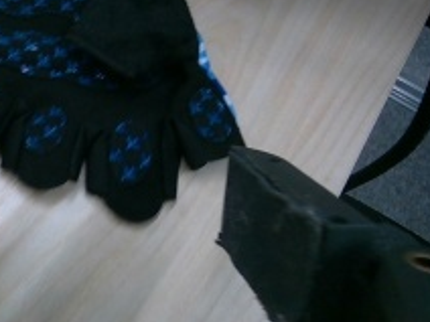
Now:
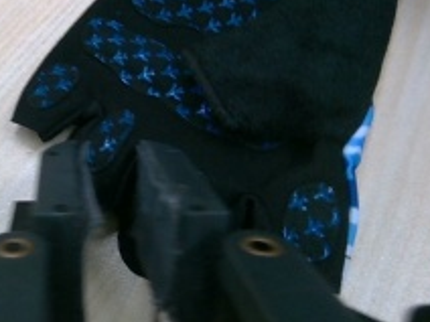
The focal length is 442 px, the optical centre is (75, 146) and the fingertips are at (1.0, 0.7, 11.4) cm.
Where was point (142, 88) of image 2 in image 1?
[44, 73]
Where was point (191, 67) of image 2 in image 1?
[80, 45]
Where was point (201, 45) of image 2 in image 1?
[77, 26]
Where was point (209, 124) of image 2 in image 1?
[108, 82]
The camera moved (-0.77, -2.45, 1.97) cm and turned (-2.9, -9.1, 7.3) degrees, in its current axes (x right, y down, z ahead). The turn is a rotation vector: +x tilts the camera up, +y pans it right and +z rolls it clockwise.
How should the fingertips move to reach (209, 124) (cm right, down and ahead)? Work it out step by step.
Match in image 1: (108, 82)
Lens distortion: small
With the camera's turn undone = (108, 82) rotated by (2.9, 9.1, -7.3) degrees = (170, 49)
Shift in y = 49 - 124 = -75 px
Pixels from centre = 49 - 146 = -97 px
Depth = (focal length * move down - pixels from centre * move ahead) / shift = (442 * (-2.45) - (-97) * 1.97) / (-75) = (-1082.9 - (-191.09)) / (-75) = -891.81 / (-75) = 11.9 cm
Right of the camera = (x - centre x) * depth / focal length = (209 - 75) * 11.9 / 442 = 3.6 cm
Down from the camera = (y - centre y) * depth / focal length = (124 - 146) * 11.9 / 442 = -0.6 cm
Offset = (right, down, depth) - fingertips = (3.6, -0.6, 11.9) - (1.0, 0.7, 11.4) = (2.6, -1.3, 0.5) cm
Between the fingers? maybe
